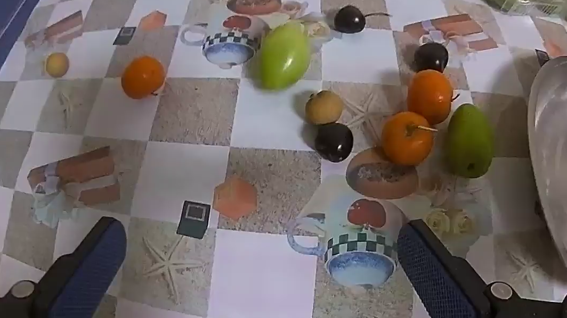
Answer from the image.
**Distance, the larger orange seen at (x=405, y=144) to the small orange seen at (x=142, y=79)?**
About 19.8 cm.

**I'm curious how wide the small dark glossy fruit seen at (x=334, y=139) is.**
About 2.6 cm.

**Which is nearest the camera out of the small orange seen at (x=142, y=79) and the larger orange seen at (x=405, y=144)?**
The larger orange.

